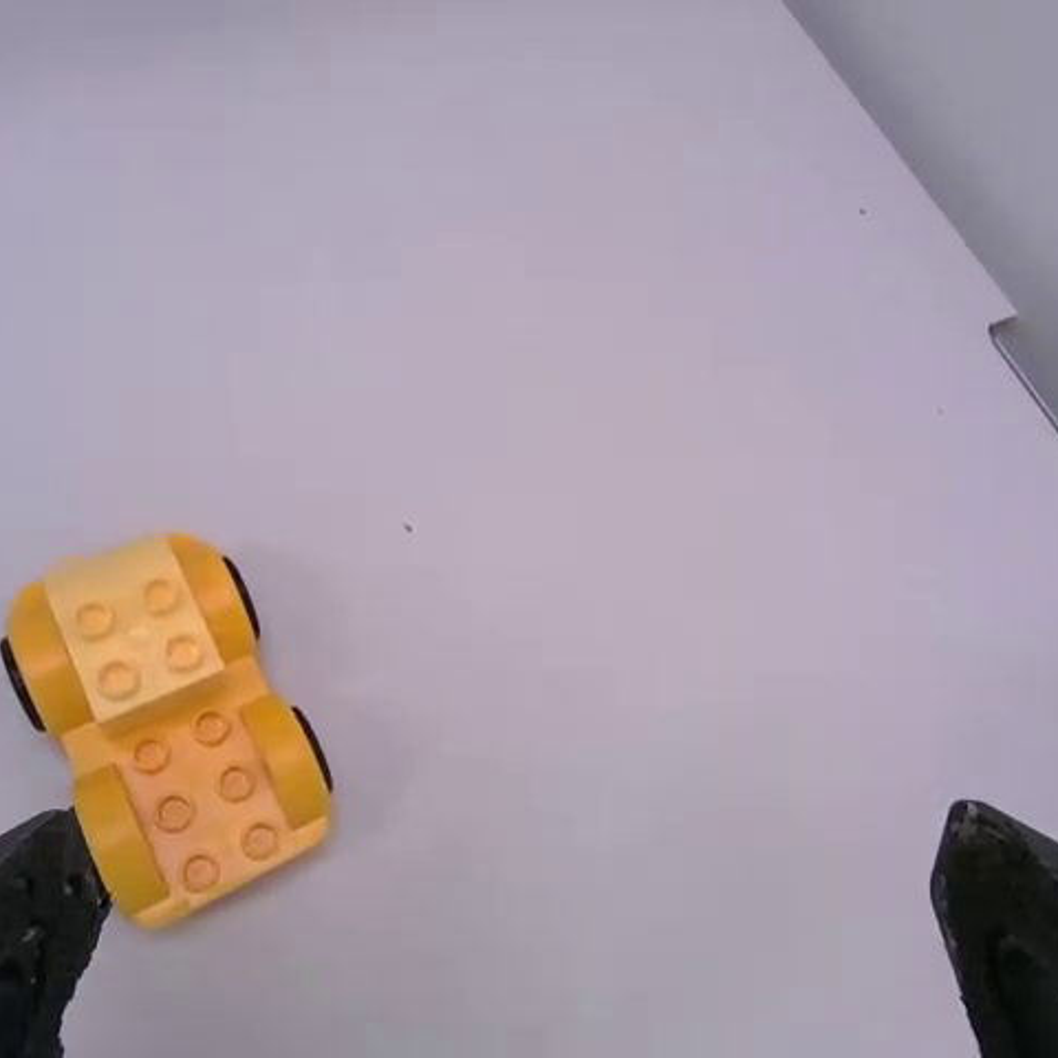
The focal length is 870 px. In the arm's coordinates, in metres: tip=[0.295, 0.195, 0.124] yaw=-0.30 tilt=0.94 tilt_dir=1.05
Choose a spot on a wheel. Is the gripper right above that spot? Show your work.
Wheel: pixel (9, 662)
Going straight down, the gripper lands at: (349, 916)
Gap right in the picture: about -0.091 m
Gap up in the picture: about 0.055 m
Picture right, in the arm's axes = (cos(yaw), sin(yaw)) = (cos(-0.30), sin(-0.30)) = (0.955, -0.296)
Picture up, in the arm's axes = (-sin(yaw), cos(yaw)) = (0.296, 0.955)
Move = gap right * picture right + gap up * picture up = -0.091 * (0.955, -0.296) + 0.055 * (0.296, 0.955) = (-0.071, 0.079) m
New position = tip + move = (0.295, 0.195) + (-0.071, 0.079) = (0.224, 0.274) m
Distance to move = sqrt((-0.071)^2 + 0.079^2) = 0.106 m
Lined up (within 0.02 m)? 0.106 >= 0.02, so no
